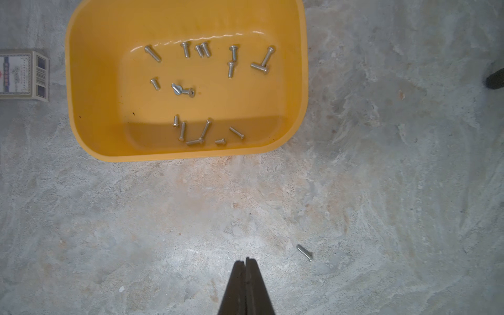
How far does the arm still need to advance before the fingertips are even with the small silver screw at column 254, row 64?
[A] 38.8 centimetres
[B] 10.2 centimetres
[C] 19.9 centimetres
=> C
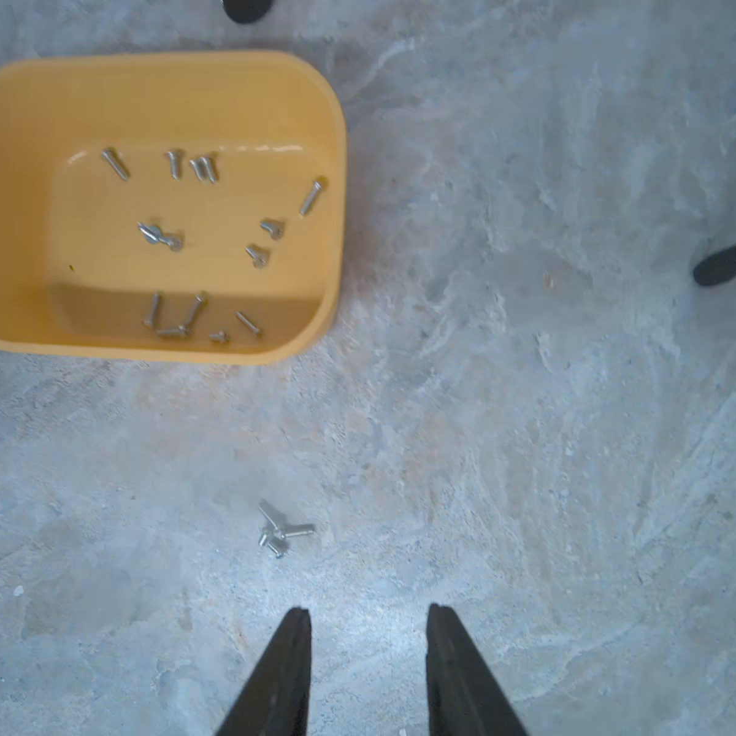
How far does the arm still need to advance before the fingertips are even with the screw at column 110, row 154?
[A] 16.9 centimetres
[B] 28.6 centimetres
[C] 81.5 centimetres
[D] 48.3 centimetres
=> B
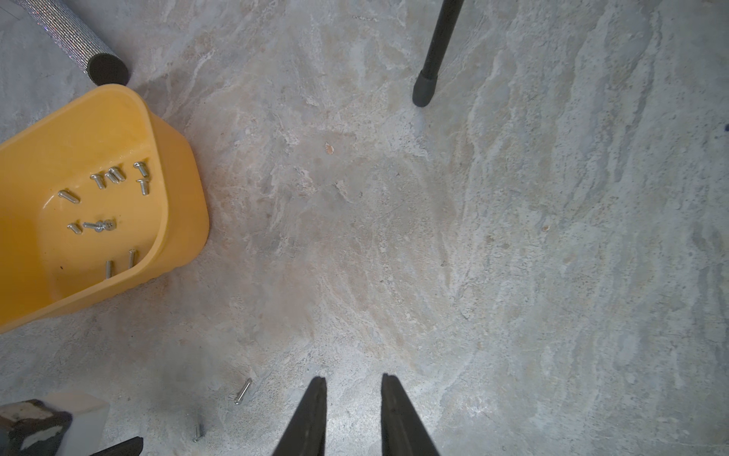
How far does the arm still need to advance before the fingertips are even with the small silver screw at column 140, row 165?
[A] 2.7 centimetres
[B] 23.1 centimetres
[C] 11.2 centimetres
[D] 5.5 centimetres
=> B
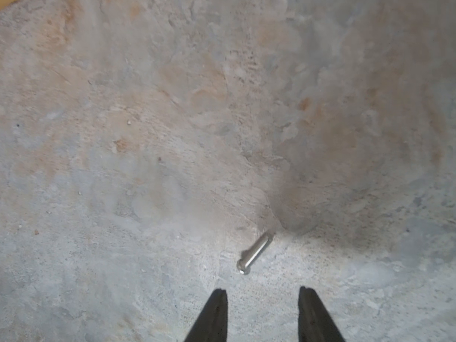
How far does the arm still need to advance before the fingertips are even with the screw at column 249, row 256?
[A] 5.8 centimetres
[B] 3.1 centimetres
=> B
